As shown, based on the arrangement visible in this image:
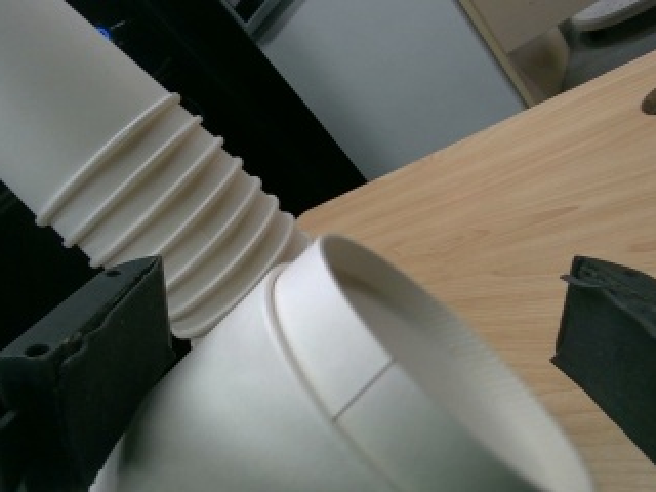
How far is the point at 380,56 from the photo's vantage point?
1628 millimetres

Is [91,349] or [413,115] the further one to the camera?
[413,115]

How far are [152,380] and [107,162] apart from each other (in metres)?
0.127

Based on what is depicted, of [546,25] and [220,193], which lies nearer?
[220,193]

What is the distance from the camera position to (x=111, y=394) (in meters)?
0.070

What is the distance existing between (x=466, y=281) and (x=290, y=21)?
162.6 cm

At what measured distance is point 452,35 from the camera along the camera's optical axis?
146.8cm

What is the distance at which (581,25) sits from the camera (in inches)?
67.36

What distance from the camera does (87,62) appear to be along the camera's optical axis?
18.0 cm

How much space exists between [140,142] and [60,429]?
5.75 inches

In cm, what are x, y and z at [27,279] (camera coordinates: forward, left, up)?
(120.4, 82.6, -9.3)

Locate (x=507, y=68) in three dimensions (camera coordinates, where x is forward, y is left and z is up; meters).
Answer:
(1.473, -0.593, 0.587)

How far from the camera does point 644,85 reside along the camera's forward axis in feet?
1.184

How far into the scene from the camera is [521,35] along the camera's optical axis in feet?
4.635

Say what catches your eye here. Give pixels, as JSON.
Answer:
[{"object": "base ring", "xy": [402, 339]}]

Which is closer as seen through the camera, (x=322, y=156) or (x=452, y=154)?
(x=452, y=154)

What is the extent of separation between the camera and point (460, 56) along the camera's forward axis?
1.503 meters

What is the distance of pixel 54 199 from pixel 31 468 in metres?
0.149
